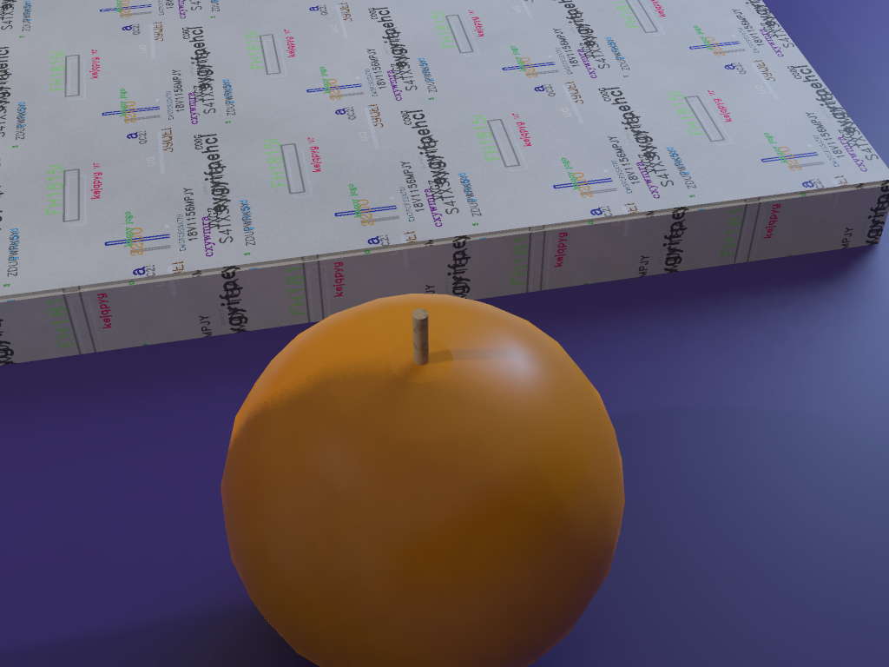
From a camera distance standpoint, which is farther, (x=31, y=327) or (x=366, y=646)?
(x=31, y=327)

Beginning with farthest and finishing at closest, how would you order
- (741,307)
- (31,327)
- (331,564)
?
(741,307) → (31,327) → (331,564)

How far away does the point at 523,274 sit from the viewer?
1.025 feet

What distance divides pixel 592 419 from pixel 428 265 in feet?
0.325

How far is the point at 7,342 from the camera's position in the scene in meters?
0.295

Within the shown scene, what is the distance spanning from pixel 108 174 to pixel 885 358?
0.192 m

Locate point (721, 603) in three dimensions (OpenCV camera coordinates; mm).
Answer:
(54, 53, 252)

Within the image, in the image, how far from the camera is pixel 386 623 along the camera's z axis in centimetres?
20.0

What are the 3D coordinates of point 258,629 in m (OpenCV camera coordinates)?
(-0.036, 0.057, 0.248)

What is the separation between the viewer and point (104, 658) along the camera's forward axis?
243 millimetres

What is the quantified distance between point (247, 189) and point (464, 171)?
54 millimetres

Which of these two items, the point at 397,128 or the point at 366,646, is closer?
the point at 366,646

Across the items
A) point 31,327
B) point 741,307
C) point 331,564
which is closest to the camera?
point 331,564

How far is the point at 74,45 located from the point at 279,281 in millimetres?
114

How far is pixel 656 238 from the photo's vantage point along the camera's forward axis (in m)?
0.313

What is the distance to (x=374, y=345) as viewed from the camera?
0.693ft

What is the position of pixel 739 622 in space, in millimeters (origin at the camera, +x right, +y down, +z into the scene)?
(57, 56, 249)

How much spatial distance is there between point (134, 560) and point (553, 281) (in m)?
0.121

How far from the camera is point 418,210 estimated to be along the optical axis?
1.011 feet

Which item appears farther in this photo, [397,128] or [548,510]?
[397,128]

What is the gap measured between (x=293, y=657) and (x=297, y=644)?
3.0 cm

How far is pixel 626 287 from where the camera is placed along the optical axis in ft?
1.045

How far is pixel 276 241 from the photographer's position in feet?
0.983
